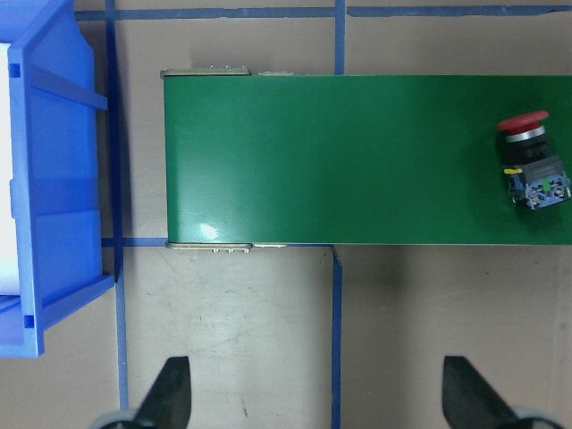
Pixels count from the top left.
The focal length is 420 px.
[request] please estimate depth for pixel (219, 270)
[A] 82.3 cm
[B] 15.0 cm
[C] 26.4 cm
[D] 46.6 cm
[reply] [D] 46.6 cm
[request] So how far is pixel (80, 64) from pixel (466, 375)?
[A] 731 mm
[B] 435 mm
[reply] [B] 435 mm
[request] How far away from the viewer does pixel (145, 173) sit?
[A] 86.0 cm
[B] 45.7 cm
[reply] [B] 45.7 cm
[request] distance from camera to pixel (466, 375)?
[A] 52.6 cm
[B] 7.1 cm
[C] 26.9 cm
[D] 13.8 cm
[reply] [D] 13.8 cm
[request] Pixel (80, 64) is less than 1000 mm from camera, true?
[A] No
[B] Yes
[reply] [B] Yes
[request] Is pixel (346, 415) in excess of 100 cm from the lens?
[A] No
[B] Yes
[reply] [A] No
